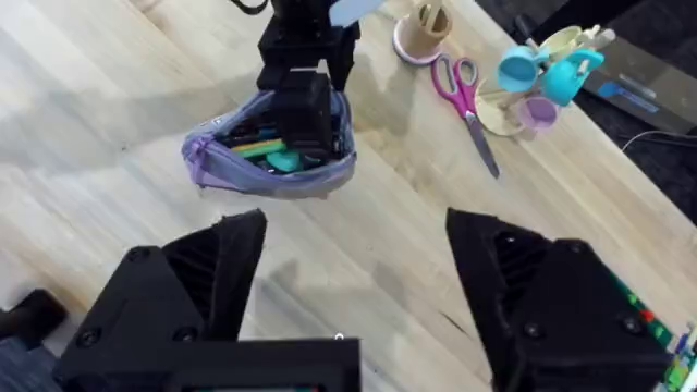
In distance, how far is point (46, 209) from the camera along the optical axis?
1.561 feet

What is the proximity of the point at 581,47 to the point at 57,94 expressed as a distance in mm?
652

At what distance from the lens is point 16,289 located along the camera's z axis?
1.498 feet

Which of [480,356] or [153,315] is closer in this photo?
[153,315]

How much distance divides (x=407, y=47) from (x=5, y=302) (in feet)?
1.975

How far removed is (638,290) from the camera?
0.648 m

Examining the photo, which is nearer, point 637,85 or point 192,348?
point 192,348

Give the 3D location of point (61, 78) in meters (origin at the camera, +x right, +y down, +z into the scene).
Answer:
(-0.368, -0.141, 0.502)

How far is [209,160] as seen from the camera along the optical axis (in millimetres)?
467

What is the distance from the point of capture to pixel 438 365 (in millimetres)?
554

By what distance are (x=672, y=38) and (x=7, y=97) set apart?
268.5 cm

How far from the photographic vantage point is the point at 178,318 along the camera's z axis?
114mm

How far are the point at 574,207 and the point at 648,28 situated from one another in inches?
78.37

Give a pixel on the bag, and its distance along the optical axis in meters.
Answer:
[223,163], 0.468 meters

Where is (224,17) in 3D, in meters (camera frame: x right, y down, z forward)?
(-0.181, -0.244, 0.562)

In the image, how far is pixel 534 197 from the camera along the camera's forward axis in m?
0.631

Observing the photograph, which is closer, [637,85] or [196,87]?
[196,87]

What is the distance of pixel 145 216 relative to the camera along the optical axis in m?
0.499
